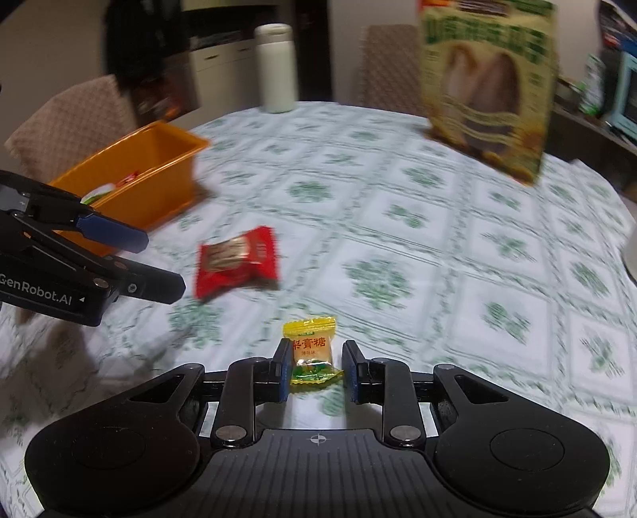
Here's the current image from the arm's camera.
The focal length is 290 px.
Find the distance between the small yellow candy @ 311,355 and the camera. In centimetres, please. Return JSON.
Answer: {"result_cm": 14.5}
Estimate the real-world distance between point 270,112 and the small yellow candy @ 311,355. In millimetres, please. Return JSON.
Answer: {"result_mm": 523}
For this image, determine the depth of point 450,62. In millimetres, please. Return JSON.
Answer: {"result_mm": 286}
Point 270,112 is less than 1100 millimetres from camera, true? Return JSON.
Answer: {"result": true}
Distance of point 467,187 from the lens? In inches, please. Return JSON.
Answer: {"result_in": 11.7}
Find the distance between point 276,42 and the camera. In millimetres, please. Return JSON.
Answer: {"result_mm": 412}
